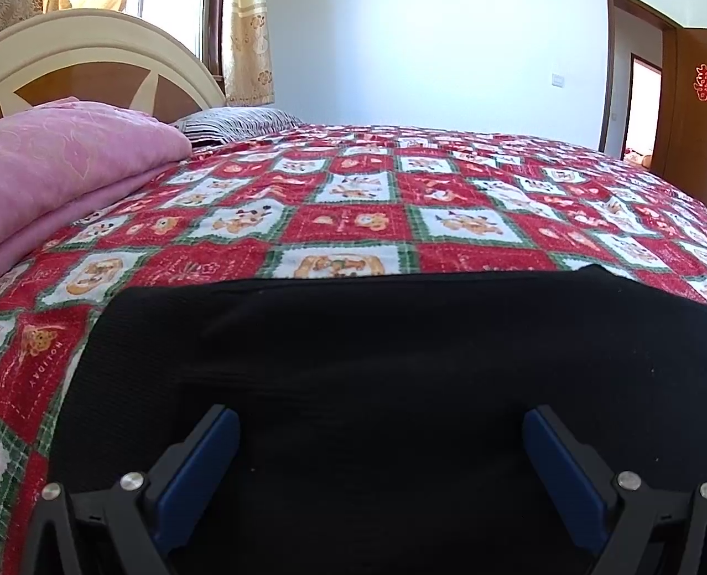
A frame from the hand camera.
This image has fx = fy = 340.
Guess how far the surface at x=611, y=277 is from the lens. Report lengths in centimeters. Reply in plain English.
The surface at x=611, y=277 lies at roughly 14.5 centimeters from the camera.
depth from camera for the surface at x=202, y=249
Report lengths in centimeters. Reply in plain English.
The camera sees the surface at x=202, y=249 at a depth of 23.4 centimeters.
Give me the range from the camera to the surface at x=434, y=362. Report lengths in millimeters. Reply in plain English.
Measured from the camera, the surface at x=434, y=362 is 118 millimeters away.
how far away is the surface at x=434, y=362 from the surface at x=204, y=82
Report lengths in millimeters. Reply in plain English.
As the crow flies, the surface at x=204, y=82 to the surface at x=434, y=362 is 1623 millimeters.
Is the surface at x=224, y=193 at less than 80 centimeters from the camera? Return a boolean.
True
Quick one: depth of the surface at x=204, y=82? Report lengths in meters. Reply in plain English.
The distance from the camera to the surface at x=204, y=82 is 1.220 meters.
